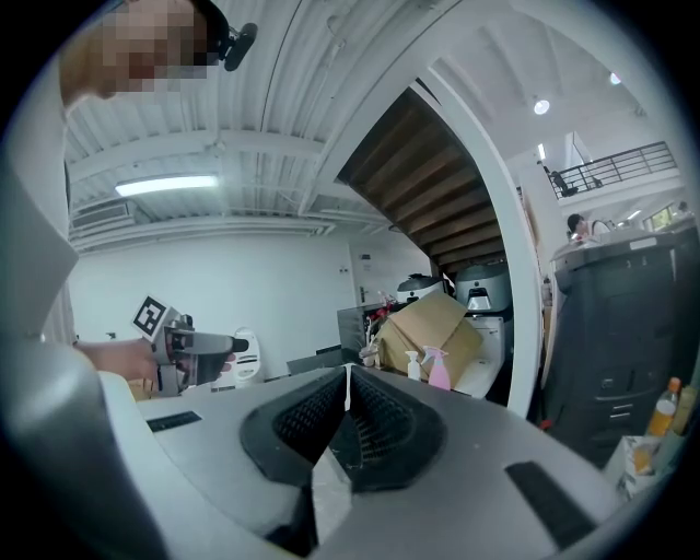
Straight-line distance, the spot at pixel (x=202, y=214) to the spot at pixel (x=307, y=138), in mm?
2105 millimetres or so.

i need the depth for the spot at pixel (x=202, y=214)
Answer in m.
2.031 metres, roughly.

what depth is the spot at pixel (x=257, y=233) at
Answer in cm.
It's roughly 255.3 centimetres from the lens.

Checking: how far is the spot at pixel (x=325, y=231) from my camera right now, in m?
2.977 metres.

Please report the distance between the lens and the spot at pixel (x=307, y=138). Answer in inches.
Its depth is about 53.7 inches.

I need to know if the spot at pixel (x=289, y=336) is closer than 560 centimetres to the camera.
yes

